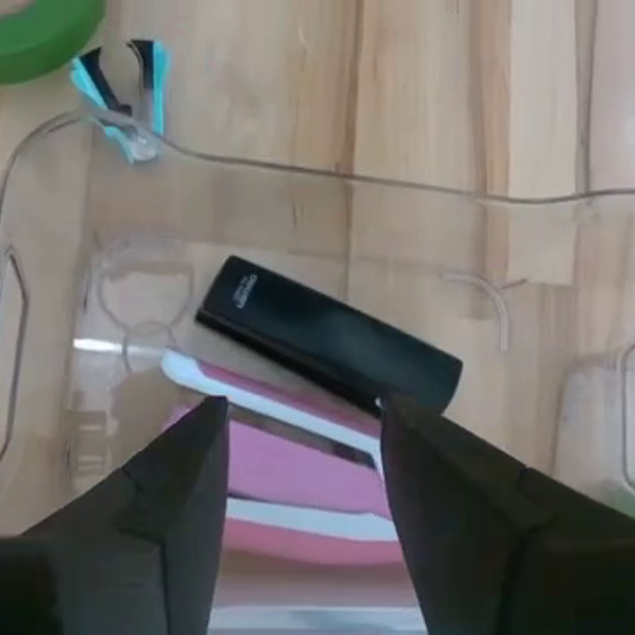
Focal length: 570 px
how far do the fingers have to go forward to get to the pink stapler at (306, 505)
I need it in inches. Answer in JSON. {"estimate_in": 4.3}
